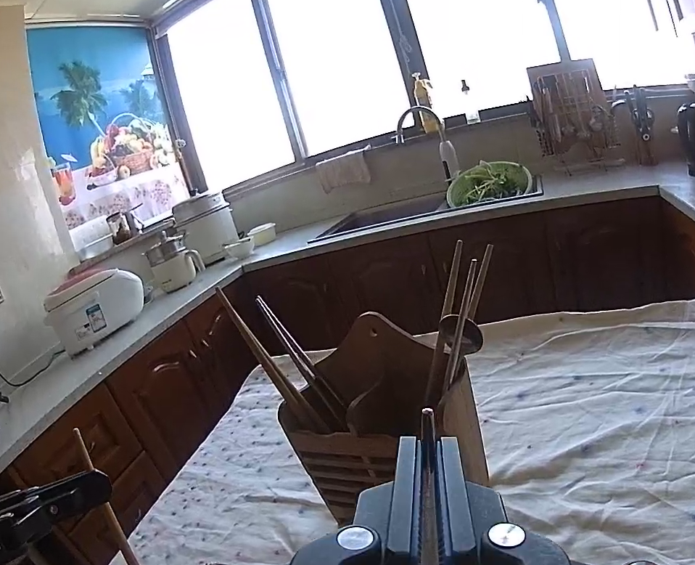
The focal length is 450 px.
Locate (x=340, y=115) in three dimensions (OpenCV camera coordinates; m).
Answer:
(-0.054, -0.807, 2.070)

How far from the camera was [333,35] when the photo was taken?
1.94m

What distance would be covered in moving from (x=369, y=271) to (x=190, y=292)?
62.2 cm

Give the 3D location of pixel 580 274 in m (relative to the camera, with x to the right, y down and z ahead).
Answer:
(0.679, -0.037, 1.192)

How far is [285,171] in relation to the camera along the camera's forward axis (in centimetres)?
217.4

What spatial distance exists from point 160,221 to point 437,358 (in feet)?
6.85

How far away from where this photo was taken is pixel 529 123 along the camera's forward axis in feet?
5.14

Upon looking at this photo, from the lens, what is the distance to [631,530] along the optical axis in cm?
25.3

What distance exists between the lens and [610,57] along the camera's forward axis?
148.2cm

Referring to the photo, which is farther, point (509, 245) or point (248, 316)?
point (248, 316)

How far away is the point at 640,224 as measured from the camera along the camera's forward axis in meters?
1.06

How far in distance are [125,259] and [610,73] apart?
2.19 m

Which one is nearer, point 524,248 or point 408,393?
point 408,393

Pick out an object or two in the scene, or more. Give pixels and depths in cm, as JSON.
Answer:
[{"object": "holder", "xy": [384, 446], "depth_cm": 31.2}]

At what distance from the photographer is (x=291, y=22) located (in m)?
1.99

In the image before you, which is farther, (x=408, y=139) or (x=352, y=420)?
(x=408, y=139)

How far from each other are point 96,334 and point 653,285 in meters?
1.71

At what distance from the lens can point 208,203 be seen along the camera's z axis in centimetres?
188.8
